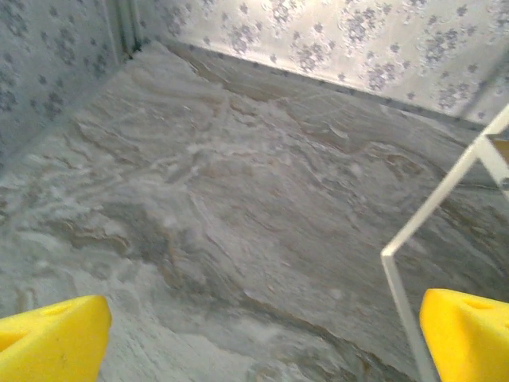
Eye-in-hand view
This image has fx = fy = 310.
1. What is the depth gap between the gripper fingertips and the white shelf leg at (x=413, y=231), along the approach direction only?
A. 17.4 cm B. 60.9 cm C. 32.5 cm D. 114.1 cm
A. 17.4 cm
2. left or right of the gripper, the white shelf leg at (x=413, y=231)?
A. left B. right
B. right
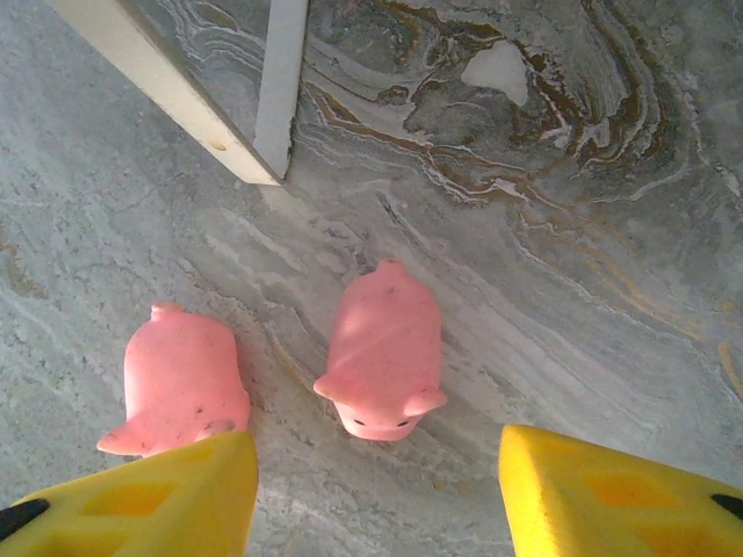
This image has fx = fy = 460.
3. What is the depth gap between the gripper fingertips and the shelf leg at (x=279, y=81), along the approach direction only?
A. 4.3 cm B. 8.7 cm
B. 8.7 cm
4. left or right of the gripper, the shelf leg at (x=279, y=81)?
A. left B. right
A. left
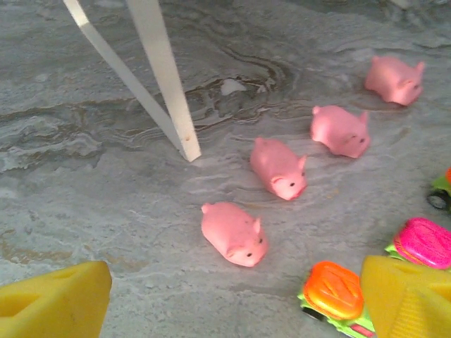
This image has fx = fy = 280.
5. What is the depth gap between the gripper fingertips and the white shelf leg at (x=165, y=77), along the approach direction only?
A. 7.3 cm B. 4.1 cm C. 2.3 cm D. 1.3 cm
A. 7.3 cm
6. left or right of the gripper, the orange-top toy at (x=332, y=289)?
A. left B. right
B. right
